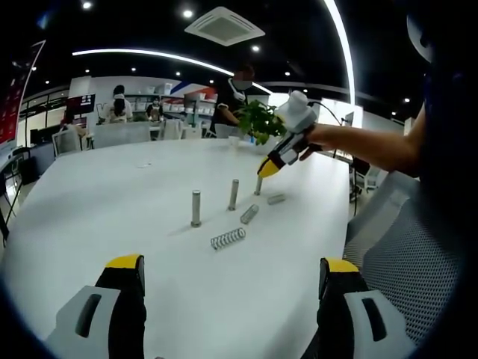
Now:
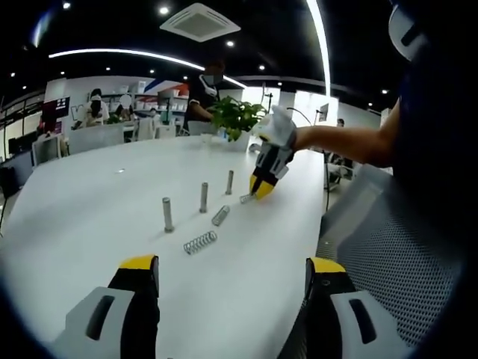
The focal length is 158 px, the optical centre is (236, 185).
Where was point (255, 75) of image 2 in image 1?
[280, 81]
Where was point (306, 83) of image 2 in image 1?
[331, 90]
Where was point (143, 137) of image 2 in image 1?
[168, 137]
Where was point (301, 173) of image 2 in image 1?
[327, 178]
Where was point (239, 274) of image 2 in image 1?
[266, 273]
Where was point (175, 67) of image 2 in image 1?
[200, 70]
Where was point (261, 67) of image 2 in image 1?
[287, 73]
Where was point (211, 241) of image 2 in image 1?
[240, 239]
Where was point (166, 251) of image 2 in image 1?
[190, 245]
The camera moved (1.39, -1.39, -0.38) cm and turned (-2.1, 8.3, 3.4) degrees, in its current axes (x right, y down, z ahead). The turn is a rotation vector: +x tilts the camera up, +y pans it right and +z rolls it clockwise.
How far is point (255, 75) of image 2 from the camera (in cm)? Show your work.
In image 1: (280, 81)
Lens distortion: too large to triangulate
Estimated depth ≈ 428.3 cm
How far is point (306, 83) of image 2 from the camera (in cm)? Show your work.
In image 1: (331, 90)
Lens distortion: too large to triangulate
Estimated depth ≈ 388.3 cm
